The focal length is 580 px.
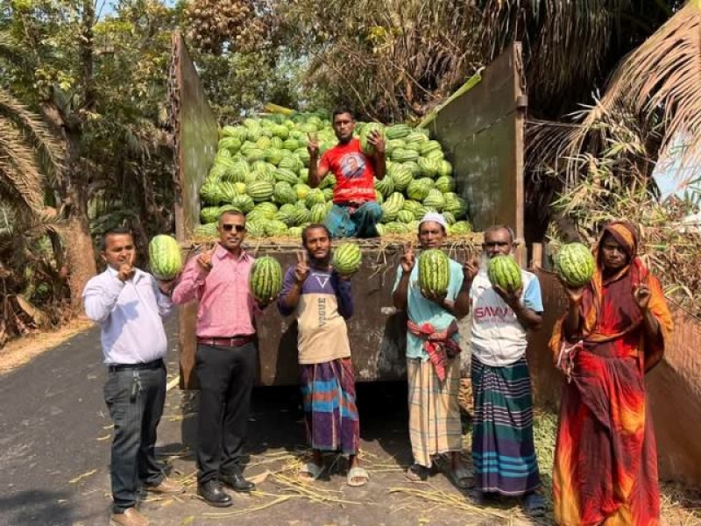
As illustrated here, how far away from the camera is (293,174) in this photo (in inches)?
258

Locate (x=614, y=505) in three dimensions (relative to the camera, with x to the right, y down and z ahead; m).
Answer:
(1.50, 1.38, 3.31)

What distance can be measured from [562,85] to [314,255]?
5373 mm

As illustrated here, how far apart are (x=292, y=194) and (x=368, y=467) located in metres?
2.90

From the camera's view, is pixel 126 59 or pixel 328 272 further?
pixel 126 59

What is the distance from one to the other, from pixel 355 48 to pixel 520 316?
10.1 meters

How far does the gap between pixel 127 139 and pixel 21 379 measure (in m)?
9.15

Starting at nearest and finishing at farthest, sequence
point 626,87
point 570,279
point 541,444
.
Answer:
point 570,279, point 541,444, point 626,87

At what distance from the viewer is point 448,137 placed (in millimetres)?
6852

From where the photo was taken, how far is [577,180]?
712 cm

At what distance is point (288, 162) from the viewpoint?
22.2 ft

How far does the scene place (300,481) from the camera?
4508 mm

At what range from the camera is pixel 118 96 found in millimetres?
13820

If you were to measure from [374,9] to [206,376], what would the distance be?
10232 millimetres

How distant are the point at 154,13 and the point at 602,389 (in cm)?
1454

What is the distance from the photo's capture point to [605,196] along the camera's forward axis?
598 cm

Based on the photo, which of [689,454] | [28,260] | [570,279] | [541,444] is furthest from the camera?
[28,260]

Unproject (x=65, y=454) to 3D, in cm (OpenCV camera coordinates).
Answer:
(-258, 173, 526)

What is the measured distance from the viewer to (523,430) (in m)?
3.91

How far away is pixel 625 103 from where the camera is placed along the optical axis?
250 inches

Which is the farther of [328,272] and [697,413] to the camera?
[328,272]

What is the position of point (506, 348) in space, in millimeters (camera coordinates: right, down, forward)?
(1046, 571, 3893)

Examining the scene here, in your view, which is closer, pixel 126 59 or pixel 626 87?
pixel 626 87
